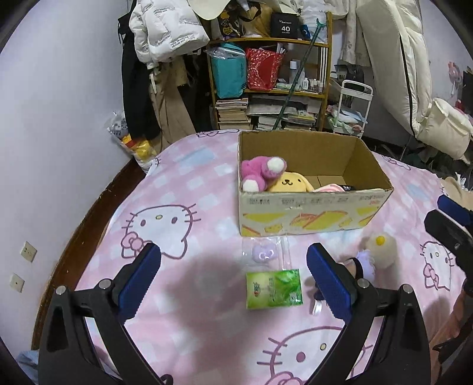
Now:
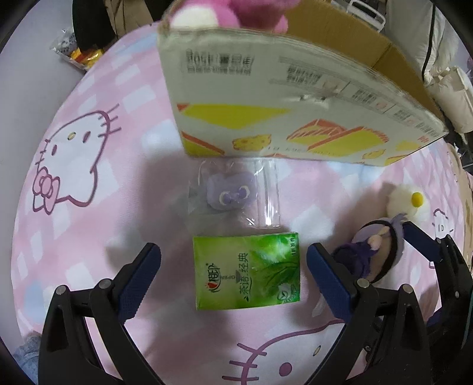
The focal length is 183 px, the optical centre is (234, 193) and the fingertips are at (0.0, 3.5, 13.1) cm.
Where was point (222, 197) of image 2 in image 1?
[260, 255]
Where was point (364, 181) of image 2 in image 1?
[346, 240]
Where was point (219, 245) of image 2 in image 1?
[259, 275]
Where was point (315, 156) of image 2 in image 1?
[309, 231]
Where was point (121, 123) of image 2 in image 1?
[200, 216]
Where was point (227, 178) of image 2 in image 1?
[262, 246]
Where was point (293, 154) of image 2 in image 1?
[296, 232]
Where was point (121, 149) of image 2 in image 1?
[203, 231]
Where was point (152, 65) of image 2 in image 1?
[212, 179]
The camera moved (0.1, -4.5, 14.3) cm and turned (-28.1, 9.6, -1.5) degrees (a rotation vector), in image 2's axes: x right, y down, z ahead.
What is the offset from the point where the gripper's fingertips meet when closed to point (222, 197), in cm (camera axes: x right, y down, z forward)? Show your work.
Match in image 1: (260, 255)
Lens distortion: too large to triangulate
Depth: about 13.9 cm
Right of the camera = (x - centre x) * depth / focal length = (222 - 234) * 13.9 / 183 = -0.9 cm
Down from the camera = (y - centre y) * depth / focal length = (197 - 193) * 13.9 / 183 = 0.3 cm
From the fingertips = (right, down, depth) - fingertips = (-0.9, 0.3, 13.9) - (0.0, 3.5, 13.1) = (-0.9, -3.2, 0.8) cm
Would the fingertips close on that exact spot? no
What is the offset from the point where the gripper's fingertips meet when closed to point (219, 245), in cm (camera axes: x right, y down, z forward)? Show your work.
Match in image 1: (259, 275)
Lens distortion: too large to triangulate
Depth: about 11.5 cm
Right of the camera = (x - centre x) * depth / focal length = (219 - 234) * 11.5 / 183 = -0.9 cm
Down from the camera = (y - centre y) * depth / focal length = (245 - 193) * 11.5 / 183 = 3.3 cm
From the fingertips = (right, down, depth) - fingertips = (-0.9, 3.3, 11.5) - (0.0, 3.5, 13.1) = (-0.9, -0.2, -1.6) cm
Would the fingertips close on that exact spot? yes
